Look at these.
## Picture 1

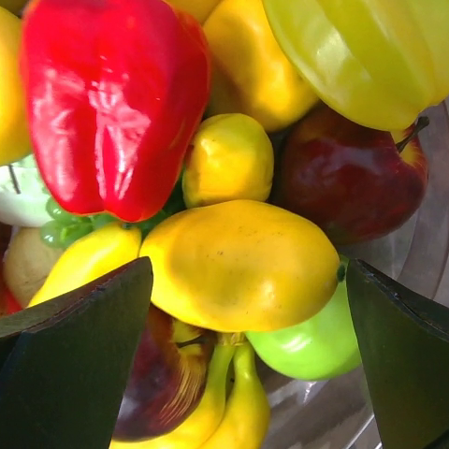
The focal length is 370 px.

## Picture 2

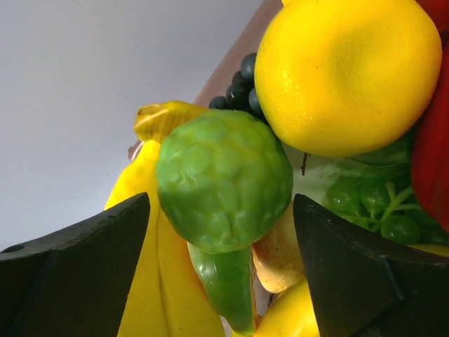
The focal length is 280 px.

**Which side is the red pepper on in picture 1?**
left

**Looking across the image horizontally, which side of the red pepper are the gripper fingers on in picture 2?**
left

